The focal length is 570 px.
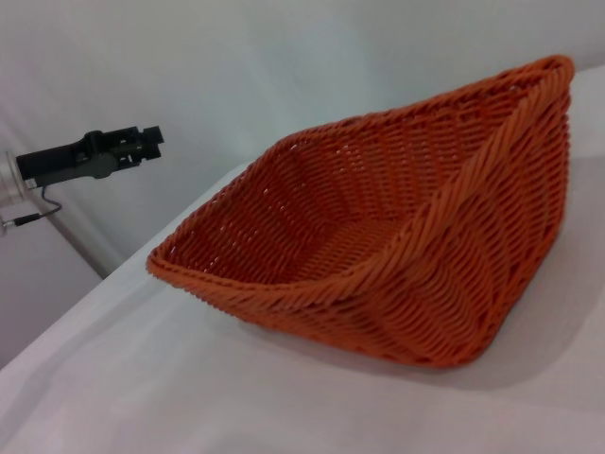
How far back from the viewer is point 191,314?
0.523 m

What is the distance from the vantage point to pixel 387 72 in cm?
66.3

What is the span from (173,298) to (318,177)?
207mm

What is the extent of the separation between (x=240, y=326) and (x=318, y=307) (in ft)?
0.653

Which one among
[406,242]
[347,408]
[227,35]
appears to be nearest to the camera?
[406,242]

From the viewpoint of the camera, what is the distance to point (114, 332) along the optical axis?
594 mm

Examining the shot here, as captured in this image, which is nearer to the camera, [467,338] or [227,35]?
[467,338]

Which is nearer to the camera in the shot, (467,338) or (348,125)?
(467,338)

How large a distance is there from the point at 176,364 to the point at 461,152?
269 mm

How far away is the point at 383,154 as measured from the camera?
1.416 ft

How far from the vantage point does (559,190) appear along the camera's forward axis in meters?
0.305

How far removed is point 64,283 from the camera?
161.9 centimetres

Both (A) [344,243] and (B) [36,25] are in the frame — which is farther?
(B) [36,25]

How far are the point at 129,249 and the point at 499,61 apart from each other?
1.199 metres

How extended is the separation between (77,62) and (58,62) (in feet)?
0.226

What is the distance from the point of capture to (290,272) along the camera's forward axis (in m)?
0.465

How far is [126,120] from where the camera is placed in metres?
1.099

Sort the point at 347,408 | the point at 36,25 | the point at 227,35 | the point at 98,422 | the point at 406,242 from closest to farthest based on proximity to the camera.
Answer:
1. the point at 406,242
2. the point at 347,408
3. the point at 98,422
4. the point at 227,35
5. the point at 36,25

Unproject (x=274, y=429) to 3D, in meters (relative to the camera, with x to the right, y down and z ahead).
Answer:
(-0.019, 0.113, 0.322)

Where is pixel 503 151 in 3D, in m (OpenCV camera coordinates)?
(0.087, -0.034, 0.256)

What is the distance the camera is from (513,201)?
0.915ft

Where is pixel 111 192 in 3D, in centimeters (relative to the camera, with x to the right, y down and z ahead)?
(-46.9, -8.6, 136.4)

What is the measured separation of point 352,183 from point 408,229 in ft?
0.779
